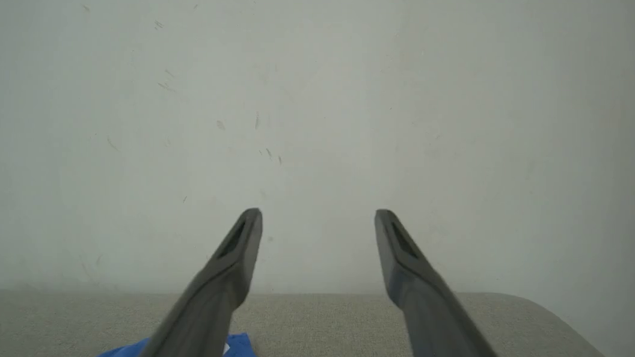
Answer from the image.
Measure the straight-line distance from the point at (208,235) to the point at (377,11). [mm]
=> 478 mm
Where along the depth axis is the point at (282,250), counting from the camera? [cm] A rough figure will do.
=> 56 cm
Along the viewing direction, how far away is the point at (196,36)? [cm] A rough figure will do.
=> 46 cm
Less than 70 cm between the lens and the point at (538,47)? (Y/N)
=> Y
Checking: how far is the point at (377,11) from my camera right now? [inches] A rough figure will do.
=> 18 in
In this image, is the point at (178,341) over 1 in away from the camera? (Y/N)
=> Y
